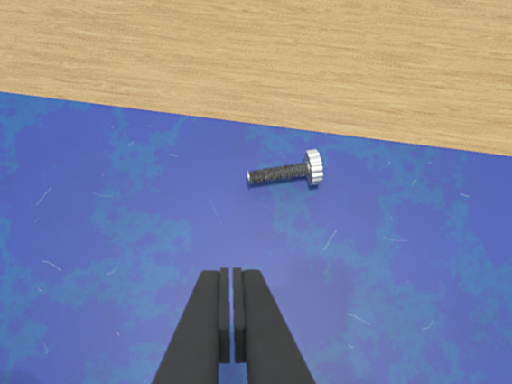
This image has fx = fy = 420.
From fingertips to the bolt, what's the distance? Reply in plain English.

I estimate 0.190 m.

Measure how far the spot at pixel [503, 378] sits above or below the gripper's centerline in the wrist view. Reply in plain English.

I'd say 0.128 m down.

How do I reposition the tool tip sideways and up or down so it's aimed at the spot at pixel [154, 353]? Reply in plain English.

The offset is 0.046 m left and 0.125 m down.

Checking: how far is the spot at pixel [277, 171] from my camera right now? Reply in plain English.

The spot at pixel [277, 171] sits about 0.284 m away.

